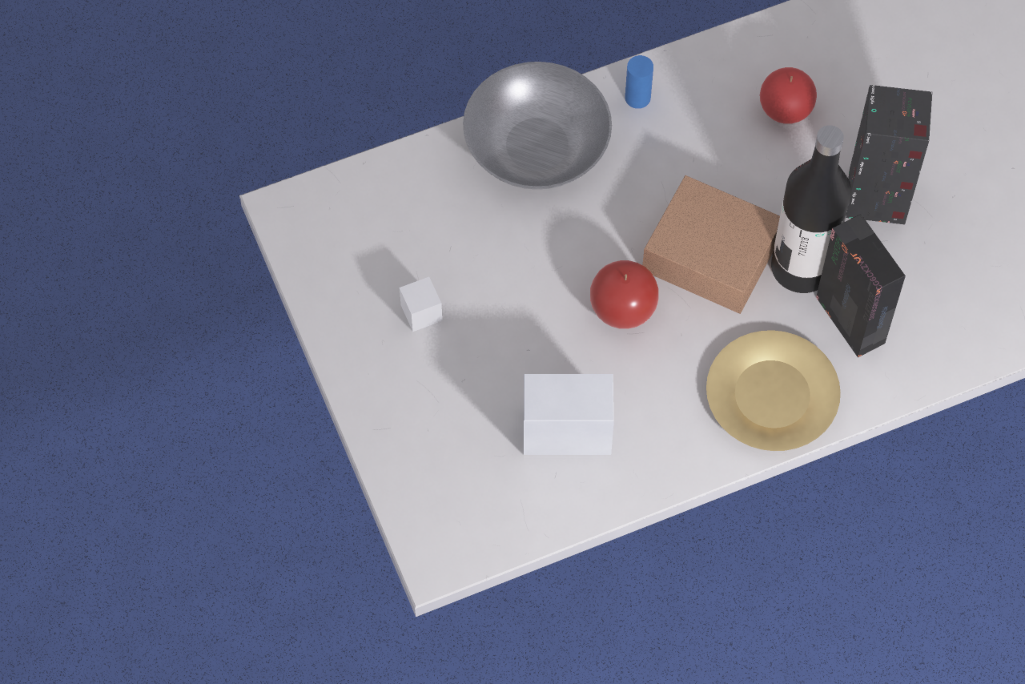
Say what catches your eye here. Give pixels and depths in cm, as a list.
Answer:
- bowl (537, 125): 303.7 cm
- cylinder (639, 82): 299.8 cm

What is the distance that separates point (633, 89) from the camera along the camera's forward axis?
301.6 centimetres

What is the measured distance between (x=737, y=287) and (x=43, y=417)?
4.003 ft

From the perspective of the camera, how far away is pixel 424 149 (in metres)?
3.026

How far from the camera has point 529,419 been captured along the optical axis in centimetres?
274.9

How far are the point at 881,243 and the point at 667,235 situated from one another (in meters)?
0.276

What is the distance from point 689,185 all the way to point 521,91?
0.263 metres

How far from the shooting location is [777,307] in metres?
2.923

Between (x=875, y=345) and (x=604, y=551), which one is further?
(x=604, y=551)

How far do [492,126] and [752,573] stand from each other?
841mm

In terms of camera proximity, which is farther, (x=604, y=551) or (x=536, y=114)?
(x=604, y=551)

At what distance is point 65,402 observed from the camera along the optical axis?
3597 millimetres

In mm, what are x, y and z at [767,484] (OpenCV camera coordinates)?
(377, 210, 3534)

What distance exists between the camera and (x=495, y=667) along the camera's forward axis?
11.175 ft

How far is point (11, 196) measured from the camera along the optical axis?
3.760 metres

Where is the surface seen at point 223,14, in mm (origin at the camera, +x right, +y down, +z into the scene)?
(-474, -537, 3916)

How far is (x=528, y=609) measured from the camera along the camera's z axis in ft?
11.307

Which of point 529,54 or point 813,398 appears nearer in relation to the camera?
point 813,398
